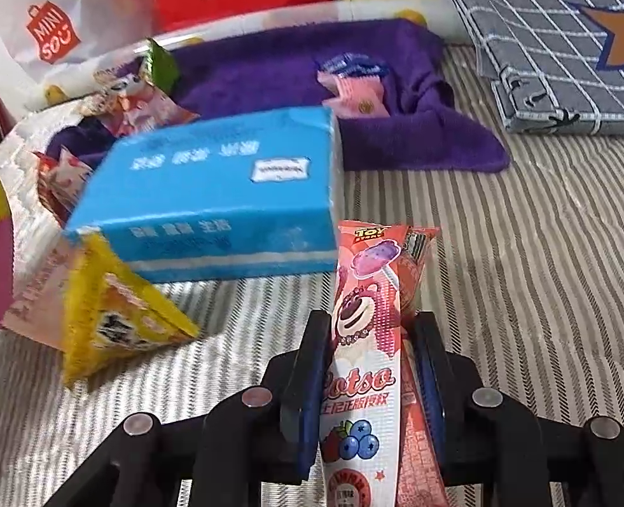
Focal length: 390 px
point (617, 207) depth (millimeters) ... 202
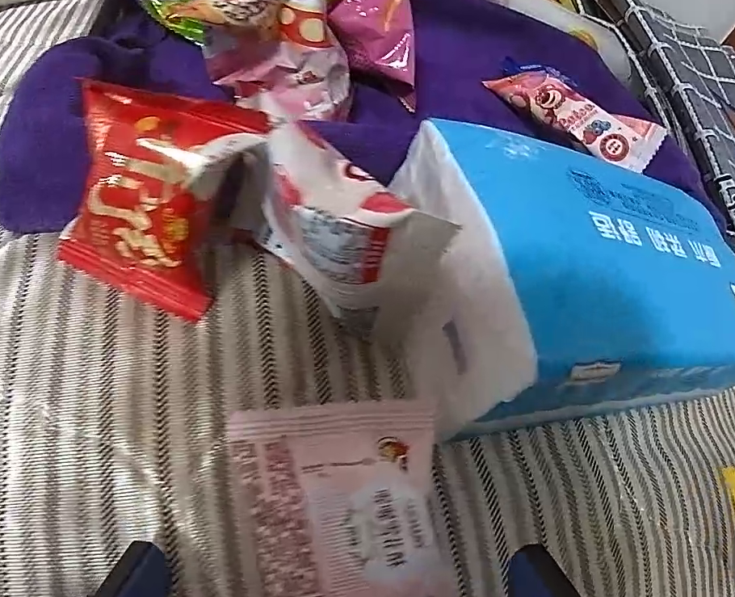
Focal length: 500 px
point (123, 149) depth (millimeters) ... 110
